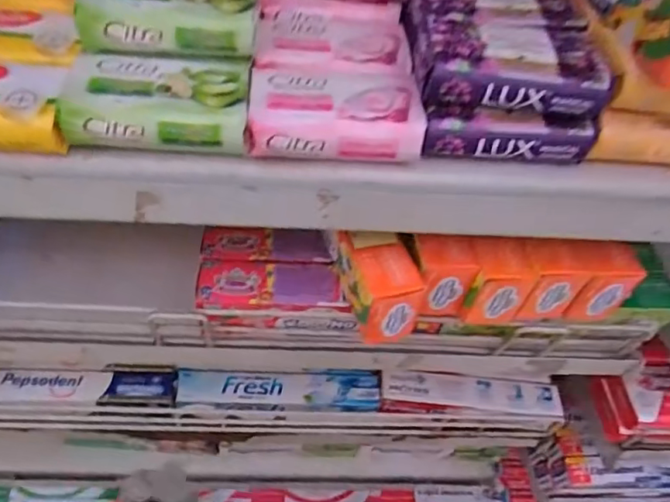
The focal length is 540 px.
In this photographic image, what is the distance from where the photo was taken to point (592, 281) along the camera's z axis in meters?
0.325

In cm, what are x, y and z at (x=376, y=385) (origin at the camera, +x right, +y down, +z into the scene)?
(3.7, 12.1, 48.0)

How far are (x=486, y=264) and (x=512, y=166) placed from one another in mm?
62

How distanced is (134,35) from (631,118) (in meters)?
0.241

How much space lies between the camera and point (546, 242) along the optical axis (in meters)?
0.338

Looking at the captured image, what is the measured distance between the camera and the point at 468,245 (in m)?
0.325

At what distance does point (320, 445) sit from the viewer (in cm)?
59.3

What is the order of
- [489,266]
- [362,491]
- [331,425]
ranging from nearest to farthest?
[489,266], [331,425], [362,491]

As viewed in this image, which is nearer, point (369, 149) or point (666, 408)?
point (369, 149)

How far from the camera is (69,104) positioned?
0.765 feet

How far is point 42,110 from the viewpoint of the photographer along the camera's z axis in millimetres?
236

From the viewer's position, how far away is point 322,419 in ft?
1.620

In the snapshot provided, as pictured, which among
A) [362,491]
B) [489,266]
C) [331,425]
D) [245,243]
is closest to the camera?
[489,266]

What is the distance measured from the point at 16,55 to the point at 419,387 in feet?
1.273

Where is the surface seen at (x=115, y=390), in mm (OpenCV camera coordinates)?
(-190, 121, 449)

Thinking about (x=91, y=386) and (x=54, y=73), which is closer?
(x=54, y=73)

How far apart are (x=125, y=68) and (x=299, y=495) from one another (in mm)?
726

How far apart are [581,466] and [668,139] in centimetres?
42.4

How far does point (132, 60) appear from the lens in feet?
0.834

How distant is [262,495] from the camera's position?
804mm

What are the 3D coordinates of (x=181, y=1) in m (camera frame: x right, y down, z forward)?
(-0.071, -0.115, 0.252)

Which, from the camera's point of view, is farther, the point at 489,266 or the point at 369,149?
the point at 489,266

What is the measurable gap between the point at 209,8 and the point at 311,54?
0.179 ft
